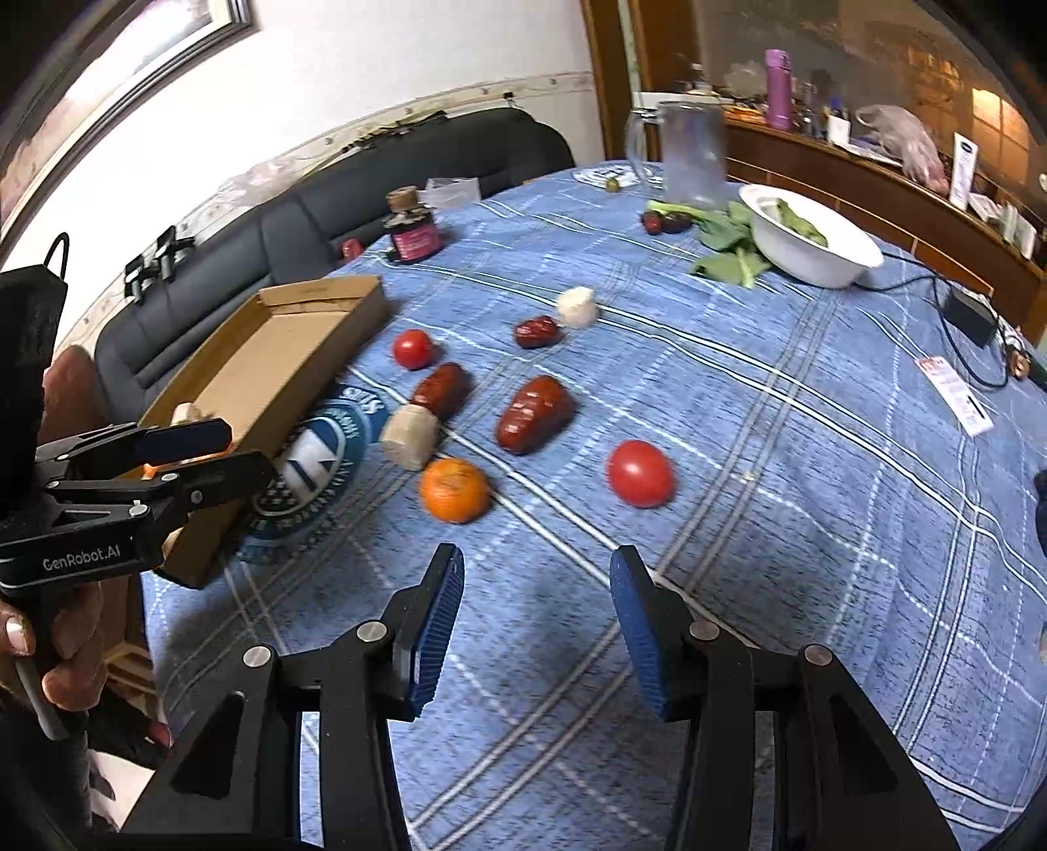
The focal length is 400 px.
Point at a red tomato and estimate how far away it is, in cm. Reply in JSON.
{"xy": [641, 476], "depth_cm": 17.3}
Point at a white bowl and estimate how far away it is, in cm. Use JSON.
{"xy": [852, 252], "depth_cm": 26.0}
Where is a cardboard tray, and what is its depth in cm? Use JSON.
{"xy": [270, 359], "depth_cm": 33.2}
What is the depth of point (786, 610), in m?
0.142
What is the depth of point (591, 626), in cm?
15.7
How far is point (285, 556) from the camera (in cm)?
20.0
